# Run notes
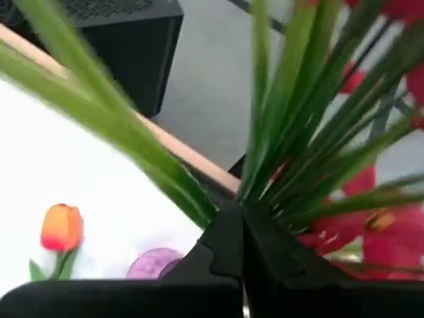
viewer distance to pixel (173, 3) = 82.5 cm
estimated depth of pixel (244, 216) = 8.9 cm
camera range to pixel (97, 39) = 77.4 cm
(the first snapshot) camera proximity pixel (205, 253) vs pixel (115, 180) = pixel (205, 253)
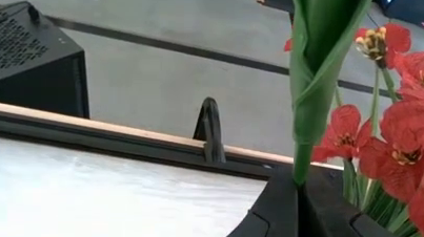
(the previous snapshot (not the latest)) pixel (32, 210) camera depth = 31.5 cm
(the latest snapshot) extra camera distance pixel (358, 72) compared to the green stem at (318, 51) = 208.2 cm
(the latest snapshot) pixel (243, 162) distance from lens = 41.4 cm
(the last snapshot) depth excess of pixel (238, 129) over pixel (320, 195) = 154.5 cm
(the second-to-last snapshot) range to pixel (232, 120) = 143.7 cm
